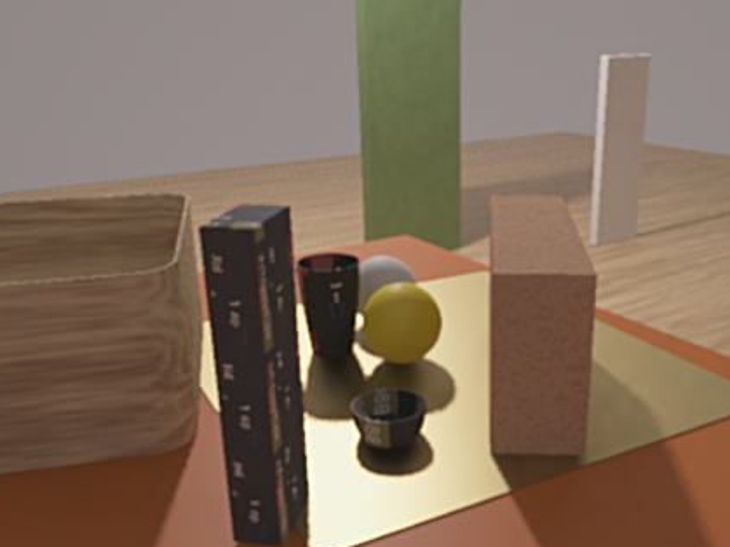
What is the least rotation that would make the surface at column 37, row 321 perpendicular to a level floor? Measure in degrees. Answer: 0
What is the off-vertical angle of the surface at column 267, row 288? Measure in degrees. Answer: 1
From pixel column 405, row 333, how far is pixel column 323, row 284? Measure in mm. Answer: 80
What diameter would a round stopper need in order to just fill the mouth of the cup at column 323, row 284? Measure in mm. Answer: 52
